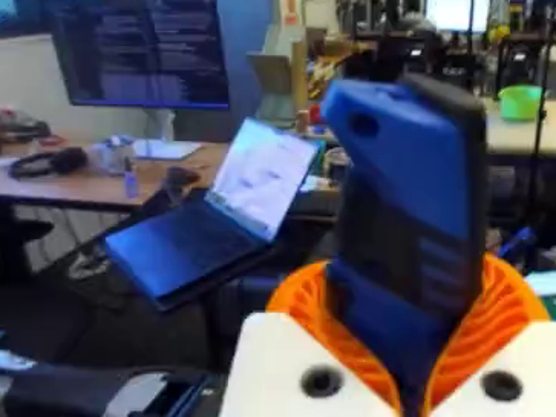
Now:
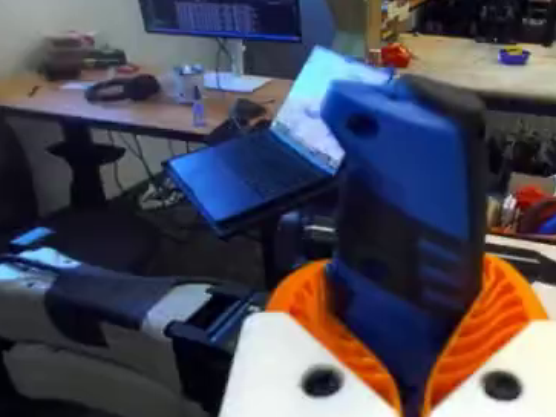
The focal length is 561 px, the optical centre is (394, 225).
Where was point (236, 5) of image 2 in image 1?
[163, 76]
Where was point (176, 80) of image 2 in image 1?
[105, 152]
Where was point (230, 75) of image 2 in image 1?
[160, 142]
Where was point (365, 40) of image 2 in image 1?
[293, 101]
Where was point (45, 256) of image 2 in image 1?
out of view
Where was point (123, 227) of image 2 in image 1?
[54, 304]
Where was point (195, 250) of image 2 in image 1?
[130, 320]
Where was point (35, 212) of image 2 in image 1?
out of view
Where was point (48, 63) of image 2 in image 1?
out of view
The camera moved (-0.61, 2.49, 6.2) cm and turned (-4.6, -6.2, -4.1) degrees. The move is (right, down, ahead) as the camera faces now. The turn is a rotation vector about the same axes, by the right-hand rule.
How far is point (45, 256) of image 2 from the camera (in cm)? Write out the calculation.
In image 1: out of view, so can't triangulate
Estimated depth ≈ 44.2 cm
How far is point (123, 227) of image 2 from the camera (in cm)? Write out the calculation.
In image 1: (54, 304)
Lens distortion: small
Without the rotation = (54, 304) rotated by (4.6, 6.2, 4.1) degrees = (131, 235)
Disparity in x = 131 − 123 = 8 px, too small to triangulate
Estimated depth ≈ 182.5 cm
